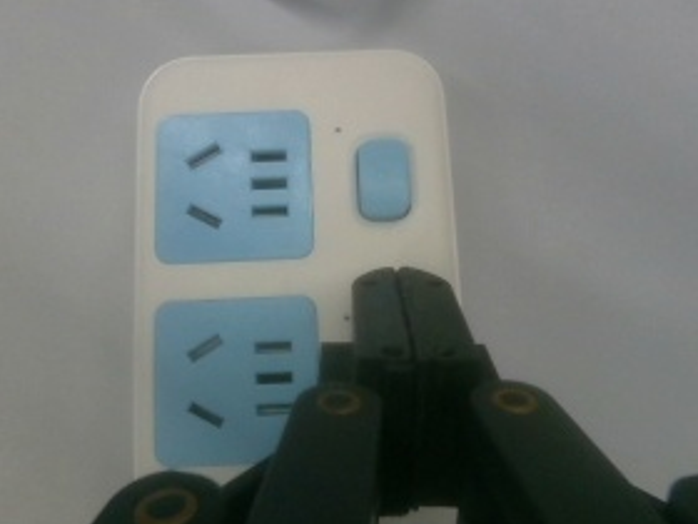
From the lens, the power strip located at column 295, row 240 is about 12 centimeters away.
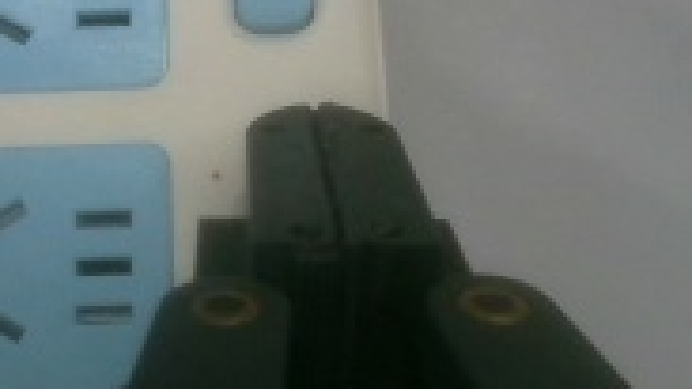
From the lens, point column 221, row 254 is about 8 centimeters away.
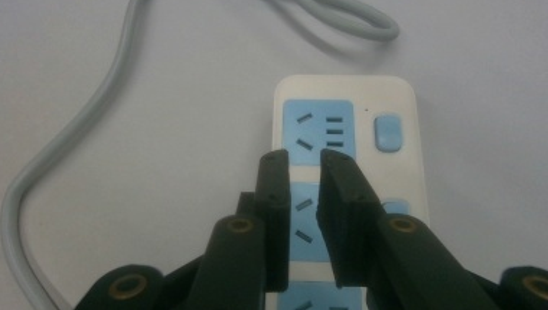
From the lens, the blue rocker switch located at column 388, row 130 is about 15 centimeters away.
